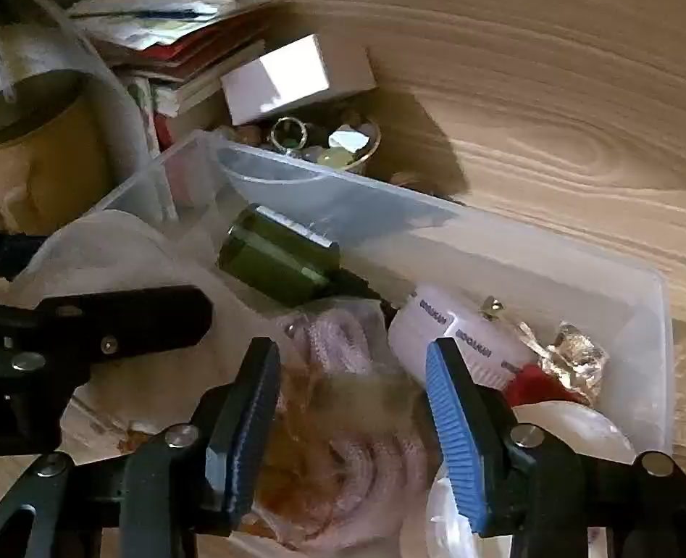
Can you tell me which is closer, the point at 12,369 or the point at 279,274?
the point at 12,369

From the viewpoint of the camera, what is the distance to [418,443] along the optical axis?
0.165m

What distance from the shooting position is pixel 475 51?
24.4cm

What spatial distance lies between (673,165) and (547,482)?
0.270 m

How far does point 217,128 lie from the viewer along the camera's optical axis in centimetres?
26.6

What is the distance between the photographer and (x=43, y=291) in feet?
0.408

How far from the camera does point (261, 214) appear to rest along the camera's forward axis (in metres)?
0.222

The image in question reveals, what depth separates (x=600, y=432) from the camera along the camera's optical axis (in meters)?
0.110

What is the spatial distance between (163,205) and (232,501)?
7.65 inches

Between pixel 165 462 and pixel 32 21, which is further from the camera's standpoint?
pixel 32 21

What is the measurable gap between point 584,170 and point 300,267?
0.200 m

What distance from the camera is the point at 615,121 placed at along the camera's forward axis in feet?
0.762

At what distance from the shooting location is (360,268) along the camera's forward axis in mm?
242

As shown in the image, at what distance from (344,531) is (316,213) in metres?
0.159

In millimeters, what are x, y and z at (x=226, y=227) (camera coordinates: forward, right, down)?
(274, -73, -31)

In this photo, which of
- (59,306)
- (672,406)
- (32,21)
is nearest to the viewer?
(59,306)

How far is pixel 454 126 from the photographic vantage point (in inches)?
11.26

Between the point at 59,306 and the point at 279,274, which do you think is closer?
the point at 59,306

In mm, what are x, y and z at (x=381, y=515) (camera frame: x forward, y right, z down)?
(147, 13, 86)

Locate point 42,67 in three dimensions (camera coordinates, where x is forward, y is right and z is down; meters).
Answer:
(0.239, -0.216, -0.145)

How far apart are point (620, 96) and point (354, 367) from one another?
225mm

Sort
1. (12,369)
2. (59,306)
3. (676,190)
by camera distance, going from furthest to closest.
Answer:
(676,190) → (59,306) → (12,369)

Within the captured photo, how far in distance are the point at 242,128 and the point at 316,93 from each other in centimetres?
5.7
